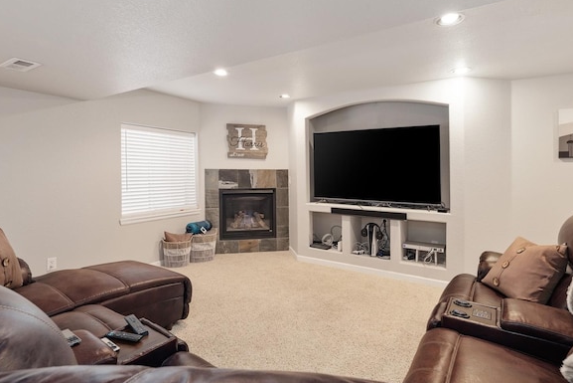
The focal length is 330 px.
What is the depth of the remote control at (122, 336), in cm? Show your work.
Edge pixels: (107, 333), (141, 339)
Actual size parallel to the image plane ≈ 16.5 cm
Apparent size = √((141 - 107)² + (339 - 333)²) = 35 px
Distance from the camera = focal length × actual size / apparent size = 330 × 16.5 / 35 = 155.6 cm
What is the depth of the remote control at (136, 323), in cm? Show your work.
Edge pixels: (125, 316), (146, 335)
Actual size parallel to the image plane ≈ 14.7 cm
Apparent size = √((146 - 125)² + (335 - 316)²) = 28 px
Distance from the camera = focal length × actual size / apparent size = 330 × 14.7 / 28 = 173.2 cm
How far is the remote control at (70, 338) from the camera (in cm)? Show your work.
Edge pixels: (67, 328), (77, 345)
Actual size parallel to the image plane ≈ 8.0 cm
Apparent size = √((77 - 67)² + (345 - 328)²) = 20 px
Distance from the camera = focal length × actual size / apparent size = 330 × 8.0 / 20 = 132.0 cm
